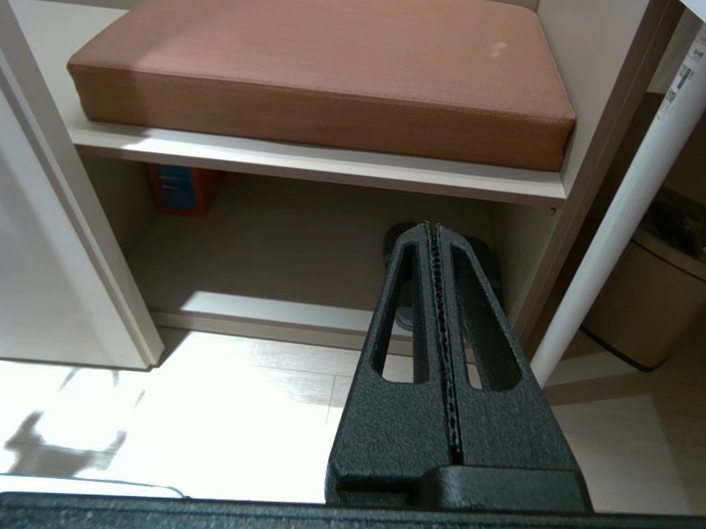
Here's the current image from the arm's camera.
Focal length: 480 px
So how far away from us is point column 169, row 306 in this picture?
Depth: 92.7 cm.

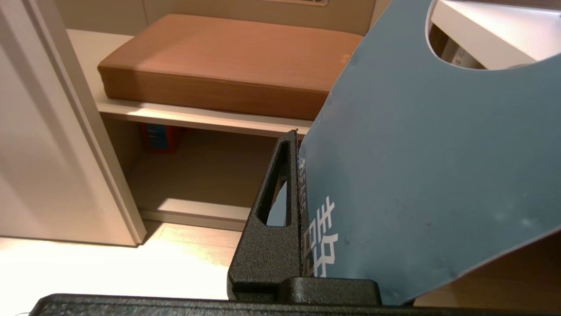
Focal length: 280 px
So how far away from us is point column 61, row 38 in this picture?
Depth: 48.9 cm.

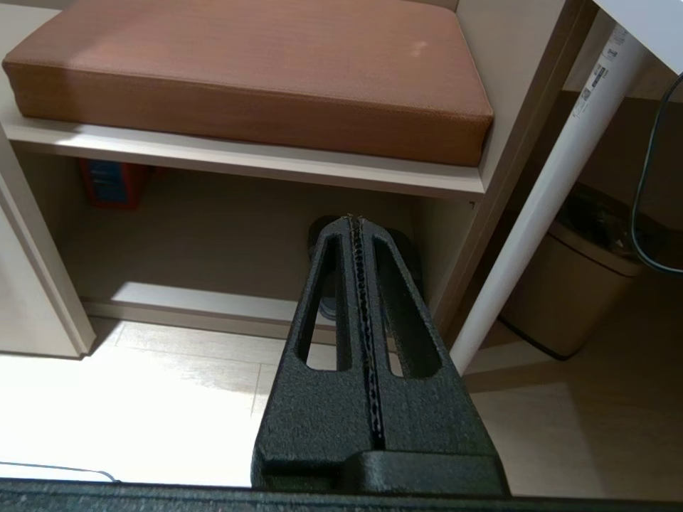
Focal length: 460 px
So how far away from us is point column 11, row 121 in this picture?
Depth: 63.0 cm.

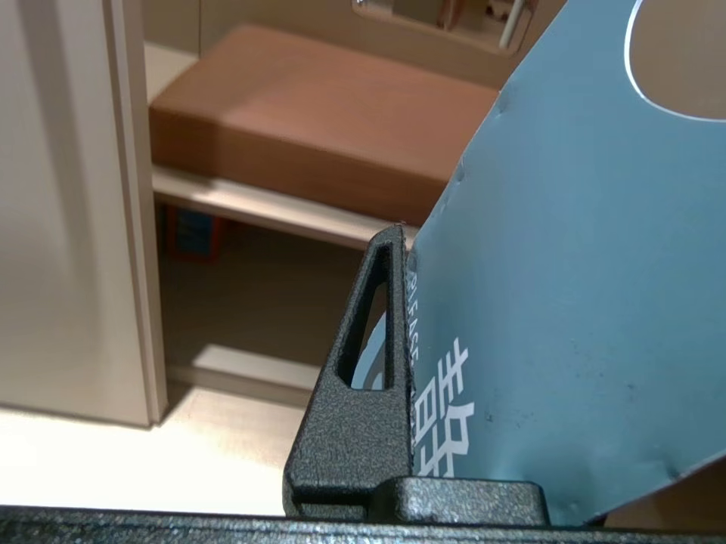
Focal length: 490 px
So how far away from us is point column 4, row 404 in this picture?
Depth: 79.2 cm.

